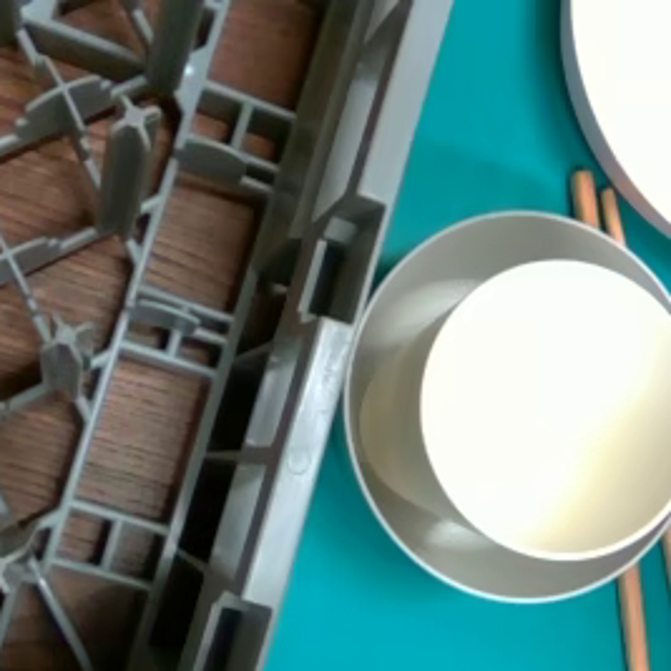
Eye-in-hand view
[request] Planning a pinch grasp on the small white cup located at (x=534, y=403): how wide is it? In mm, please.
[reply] 78 millimeters
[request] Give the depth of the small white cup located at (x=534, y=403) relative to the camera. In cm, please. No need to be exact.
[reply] 21 centimeters
